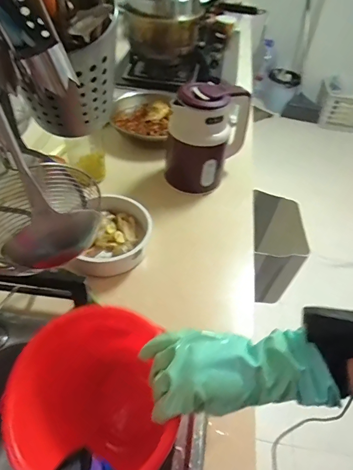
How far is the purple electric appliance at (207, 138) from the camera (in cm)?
88.4
